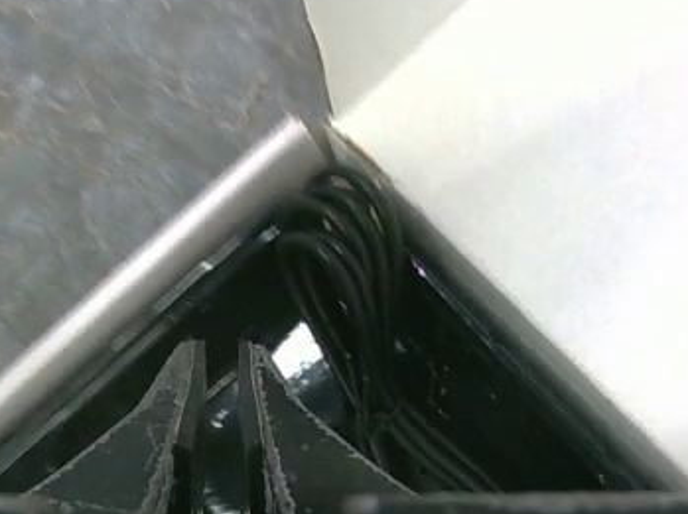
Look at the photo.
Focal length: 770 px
The range from the camera to the point at x=135, y=64 is 26.7 cm.
The distance between the lens and the point at x=651, y=422 is 15.6 cm.
The point at x=66, y=54 and the point at x=117, y=290 sit about 13.5 cm from each other.
Between the point at x=379, y=272 and the point at x=66, y=54, the one closer to the camera is the point at x=379, y=272.
